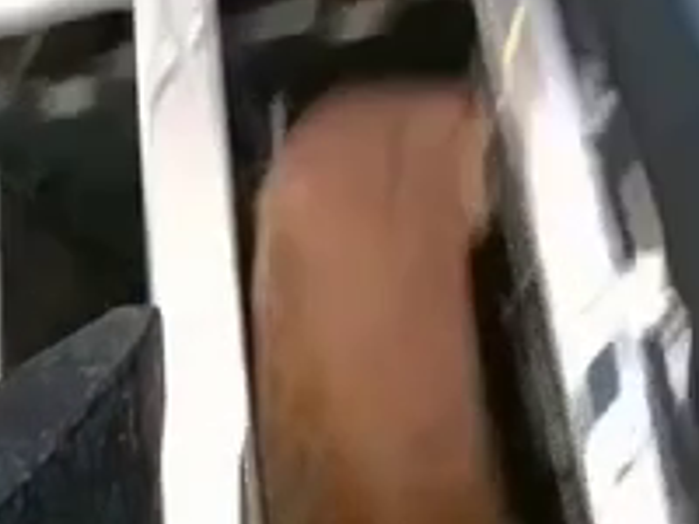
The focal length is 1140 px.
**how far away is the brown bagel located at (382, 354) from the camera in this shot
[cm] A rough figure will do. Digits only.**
12

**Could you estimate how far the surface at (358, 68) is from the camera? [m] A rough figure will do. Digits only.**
0.14

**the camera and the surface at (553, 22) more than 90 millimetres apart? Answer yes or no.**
Yes.

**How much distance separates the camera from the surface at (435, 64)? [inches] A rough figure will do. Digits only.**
5

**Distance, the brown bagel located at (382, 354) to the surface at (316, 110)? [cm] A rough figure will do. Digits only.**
3

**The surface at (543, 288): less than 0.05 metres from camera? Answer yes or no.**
No.

